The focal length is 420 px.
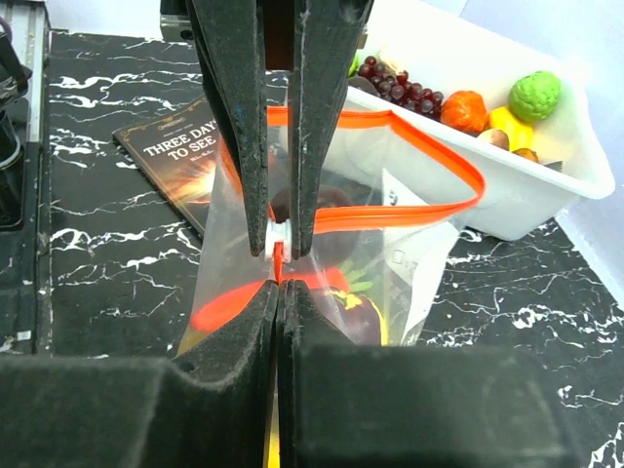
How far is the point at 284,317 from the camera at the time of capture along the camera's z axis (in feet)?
0.37

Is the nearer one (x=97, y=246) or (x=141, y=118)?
(x=97, y=246)

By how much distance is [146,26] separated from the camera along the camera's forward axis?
0.67m

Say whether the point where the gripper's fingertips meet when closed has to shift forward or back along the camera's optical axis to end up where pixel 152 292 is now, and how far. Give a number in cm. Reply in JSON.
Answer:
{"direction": "forward", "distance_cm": 26.6}

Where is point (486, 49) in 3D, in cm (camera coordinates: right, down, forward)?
(27.4, -29.2, 67.1)

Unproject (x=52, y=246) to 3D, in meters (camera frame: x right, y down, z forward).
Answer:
(-0.259, 0.012, 0.414)

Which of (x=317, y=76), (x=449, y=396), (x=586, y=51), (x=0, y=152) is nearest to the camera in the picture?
(x=449, y=396)

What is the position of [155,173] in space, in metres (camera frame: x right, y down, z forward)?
(-0.184, -0.072, 0.493)

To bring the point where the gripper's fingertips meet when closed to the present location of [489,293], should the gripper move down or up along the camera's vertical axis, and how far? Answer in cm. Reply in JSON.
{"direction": "down", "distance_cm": 5.8}

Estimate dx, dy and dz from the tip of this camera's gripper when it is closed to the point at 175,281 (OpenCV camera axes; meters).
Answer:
(-0.128, 0.030, 0.281)

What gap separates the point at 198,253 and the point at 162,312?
3.07 inches

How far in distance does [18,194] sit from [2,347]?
0.16m

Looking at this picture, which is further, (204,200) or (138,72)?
(138,72)

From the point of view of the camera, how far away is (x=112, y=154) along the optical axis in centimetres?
50.3

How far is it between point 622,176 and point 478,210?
0.783 ft

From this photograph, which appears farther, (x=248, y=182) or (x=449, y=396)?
(x=248, y=182)

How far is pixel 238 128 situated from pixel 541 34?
77.3 cm

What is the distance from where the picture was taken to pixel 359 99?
461 millimetres

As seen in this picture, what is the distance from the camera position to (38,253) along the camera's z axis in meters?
0.41

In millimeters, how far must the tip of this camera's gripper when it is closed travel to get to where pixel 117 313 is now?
304

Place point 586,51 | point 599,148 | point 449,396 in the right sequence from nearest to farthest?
point 449,396 < point 599,148 < point 586,51

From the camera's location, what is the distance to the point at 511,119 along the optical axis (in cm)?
67.9

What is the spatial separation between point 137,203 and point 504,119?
0.56m

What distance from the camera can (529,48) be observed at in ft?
2.39

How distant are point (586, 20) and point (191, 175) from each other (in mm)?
631

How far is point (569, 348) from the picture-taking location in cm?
52.7

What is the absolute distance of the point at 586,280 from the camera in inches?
24.11
